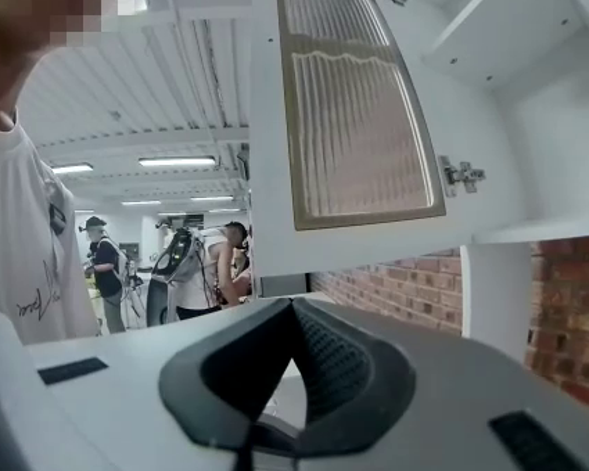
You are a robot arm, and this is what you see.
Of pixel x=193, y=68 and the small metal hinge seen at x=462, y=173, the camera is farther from pixel x=193, y=68.
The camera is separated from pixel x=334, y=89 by 236 millimetres.
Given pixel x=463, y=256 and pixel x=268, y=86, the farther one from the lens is pixel x=463, y=256.
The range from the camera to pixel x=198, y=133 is 2613 millimetres.
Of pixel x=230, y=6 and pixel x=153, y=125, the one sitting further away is pixel x=153, y=125.
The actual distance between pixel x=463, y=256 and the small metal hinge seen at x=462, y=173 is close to 126 millimetres.
